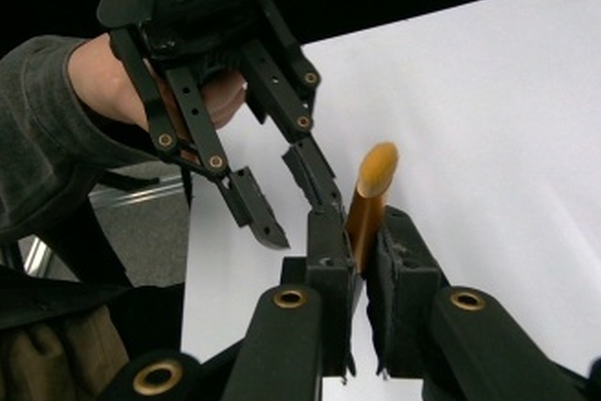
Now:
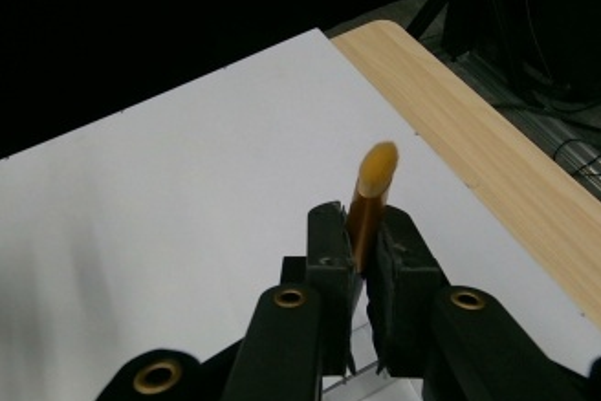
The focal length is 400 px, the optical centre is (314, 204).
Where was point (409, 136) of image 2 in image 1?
out of view
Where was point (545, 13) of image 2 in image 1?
out of view
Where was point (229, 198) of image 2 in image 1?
[533, 94]
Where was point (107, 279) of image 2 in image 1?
[407, 143]
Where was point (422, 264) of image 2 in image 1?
on the gripper
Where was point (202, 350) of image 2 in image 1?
[521, 211]
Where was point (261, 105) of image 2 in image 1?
[558, 22]
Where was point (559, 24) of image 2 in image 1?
out of view
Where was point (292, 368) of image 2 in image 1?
on the gripper
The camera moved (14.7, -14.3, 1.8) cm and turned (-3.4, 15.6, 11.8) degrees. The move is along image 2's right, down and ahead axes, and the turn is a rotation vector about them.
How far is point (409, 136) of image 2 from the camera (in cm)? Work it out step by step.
Same point in image 1: out of view, so can't triangulate
Depth by eye ≈ 38.7 cm
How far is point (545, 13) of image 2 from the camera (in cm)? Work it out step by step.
Same point in image 1: out of view, so can't triangulate
Depth by eye ≈ 119.4 cm
